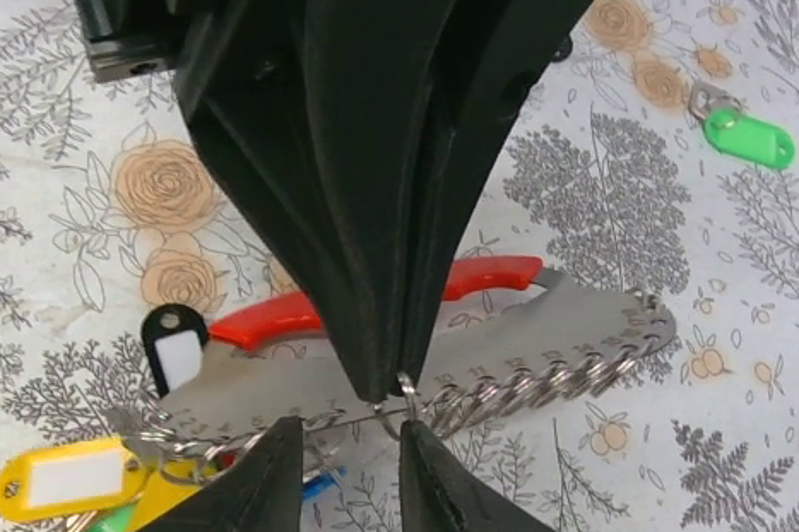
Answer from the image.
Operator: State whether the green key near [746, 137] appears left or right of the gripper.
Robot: Right.
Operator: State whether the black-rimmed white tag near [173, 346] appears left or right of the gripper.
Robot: Left.
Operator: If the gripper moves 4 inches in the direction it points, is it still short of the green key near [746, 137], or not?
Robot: Yes.
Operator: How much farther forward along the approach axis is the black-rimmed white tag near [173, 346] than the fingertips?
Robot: 2.5 inches.
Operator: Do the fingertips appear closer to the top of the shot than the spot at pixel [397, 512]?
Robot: Yes.
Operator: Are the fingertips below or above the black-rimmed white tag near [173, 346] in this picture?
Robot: Below.
